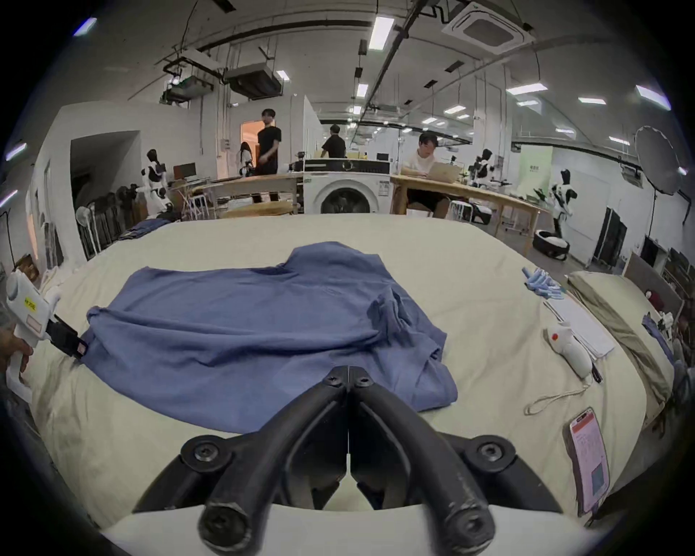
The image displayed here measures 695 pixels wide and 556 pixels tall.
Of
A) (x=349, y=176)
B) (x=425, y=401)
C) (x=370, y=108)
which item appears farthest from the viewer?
(x=370, y=108)

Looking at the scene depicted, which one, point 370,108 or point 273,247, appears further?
point 370,108

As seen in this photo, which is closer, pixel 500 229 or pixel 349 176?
pixel 349 176

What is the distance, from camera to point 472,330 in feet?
0.93

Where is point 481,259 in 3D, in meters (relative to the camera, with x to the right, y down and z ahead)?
(0.408, -0.057, 0.539)

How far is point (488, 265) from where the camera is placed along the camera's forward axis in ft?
1.67

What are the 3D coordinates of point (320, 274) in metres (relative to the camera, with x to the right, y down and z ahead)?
(-0.049, -0.007, 0.376)

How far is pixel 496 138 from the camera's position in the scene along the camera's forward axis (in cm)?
408.3

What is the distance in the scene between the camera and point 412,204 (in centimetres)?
213.3

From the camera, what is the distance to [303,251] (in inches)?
15.17

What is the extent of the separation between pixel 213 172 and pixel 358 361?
21.181 feet

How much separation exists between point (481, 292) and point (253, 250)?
22.46 inches

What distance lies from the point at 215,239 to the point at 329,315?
0.56 meters

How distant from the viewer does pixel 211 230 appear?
2.379 ft

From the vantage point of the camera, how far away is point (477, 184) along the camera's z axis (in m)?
3.32

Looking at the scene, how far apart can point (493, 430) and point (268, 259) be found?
0.53 metres

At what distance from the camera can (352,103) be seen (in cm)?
608.9

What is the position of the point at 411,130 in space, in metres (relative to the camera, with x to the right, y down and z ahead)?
(2.518, -5.767, 6.470)

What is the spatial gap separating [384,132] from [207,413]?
8642mm

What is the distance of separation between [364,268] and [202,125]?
6.78 m

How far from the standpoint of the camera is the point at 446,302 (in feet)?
1.15

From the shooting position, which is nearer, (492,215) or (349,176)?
(349,176)

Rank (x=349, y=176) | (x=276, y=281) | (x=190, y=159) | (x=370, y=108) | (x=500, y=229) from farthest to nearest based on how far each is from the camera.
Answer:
(x=370, y=108) → (x=190, y=159) → (x=500, y=229) → (x=349, y=176) → (x=276, y=281)
